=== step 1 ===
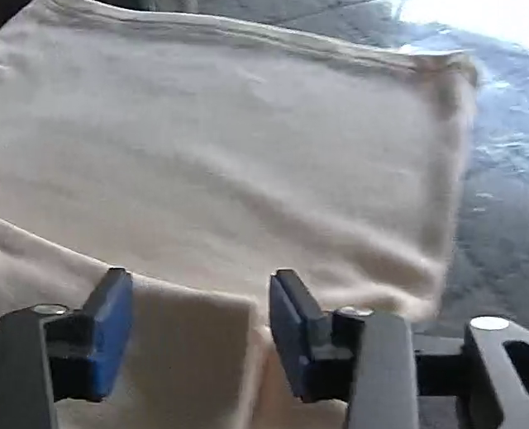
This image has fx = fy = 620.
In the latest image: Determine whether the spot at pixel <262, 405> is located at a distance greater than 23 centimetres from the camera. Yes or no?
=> no
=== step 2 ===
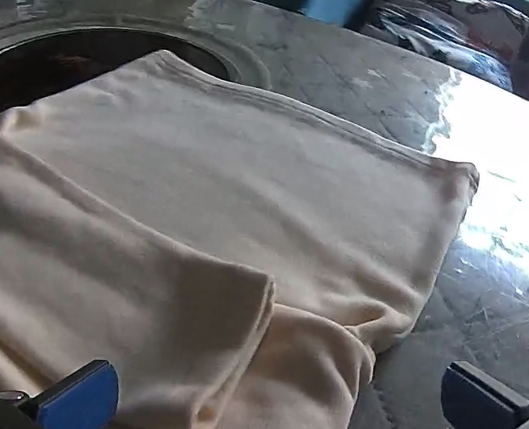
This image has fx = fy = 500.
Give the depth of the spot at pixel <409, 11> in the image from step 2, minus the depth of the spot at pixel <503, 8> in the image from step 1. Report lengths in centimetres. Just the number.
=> 135.5
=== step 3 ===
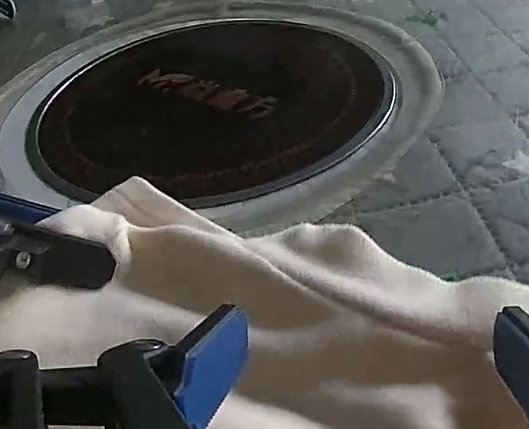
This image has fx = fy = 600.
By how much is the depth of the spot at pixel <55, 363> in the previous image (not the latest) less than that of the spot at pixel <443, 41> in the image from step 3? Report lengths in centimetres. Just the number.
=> 24.4
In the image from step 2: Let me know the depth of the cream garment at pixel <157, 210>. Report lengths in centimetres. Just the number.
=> 25.0
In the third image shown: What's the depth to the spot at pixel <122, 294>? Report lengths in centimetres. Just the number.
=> 21.1
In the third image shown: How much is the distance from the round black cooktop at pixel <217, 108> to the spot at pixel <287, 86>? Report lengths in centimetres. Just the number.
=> 4.8
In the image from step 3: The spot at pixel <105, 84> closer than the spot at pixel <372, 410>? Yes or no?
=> no
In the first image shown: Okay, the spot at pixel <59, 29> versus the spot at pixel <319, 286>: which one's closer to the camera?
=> spot at pixel <319, 286>
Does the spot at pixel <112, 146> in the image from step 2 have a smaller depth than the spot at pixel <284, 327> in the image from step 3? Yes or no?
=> no
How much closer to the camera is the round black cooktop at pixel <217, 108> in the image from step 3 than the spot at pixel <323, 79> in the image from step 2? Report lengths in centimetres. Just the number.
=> 9.2
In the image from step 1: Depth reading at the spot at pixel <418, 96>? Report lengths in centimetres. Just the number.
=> 31.5
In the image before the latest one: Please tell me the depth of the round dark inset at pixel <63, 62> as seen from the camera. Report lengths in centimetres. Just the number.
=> 41.1
